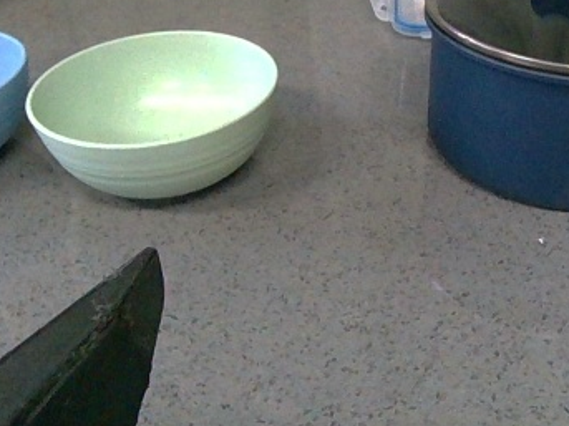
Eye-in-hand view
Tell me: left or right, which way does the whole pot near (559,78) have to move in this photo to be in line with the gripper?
Left.
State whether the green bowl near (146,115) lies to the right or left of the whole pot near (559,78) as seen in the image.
Left.
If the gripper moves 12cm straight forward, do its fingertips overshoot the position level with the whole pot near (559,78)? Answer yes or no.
No.
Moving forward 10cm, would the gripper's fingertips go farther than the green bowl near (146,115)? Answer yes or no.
No.
